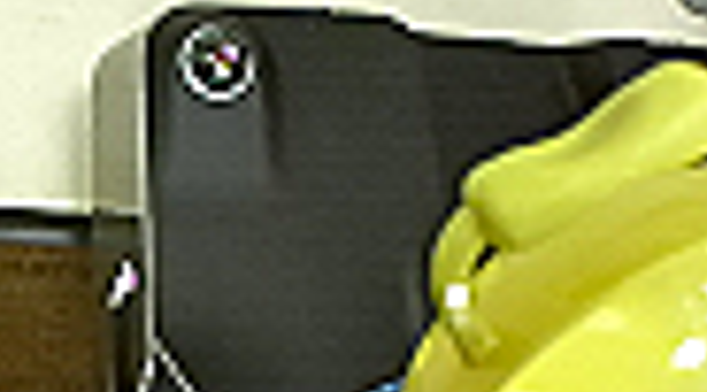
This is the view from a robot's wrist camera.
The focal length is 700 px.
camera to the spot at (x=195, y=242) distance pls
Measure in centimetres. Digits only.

45.5

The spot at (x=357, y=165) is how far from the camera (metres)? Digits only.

0.512

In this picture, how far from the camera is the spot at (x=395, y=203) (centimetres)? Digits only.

51.4

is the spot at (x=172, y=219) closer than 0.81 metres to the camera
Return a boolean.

true

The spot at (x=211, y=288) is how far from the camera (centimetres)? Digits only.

44.7

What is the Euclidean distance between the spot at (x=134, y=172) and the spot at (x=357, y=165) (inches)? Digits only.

6.3

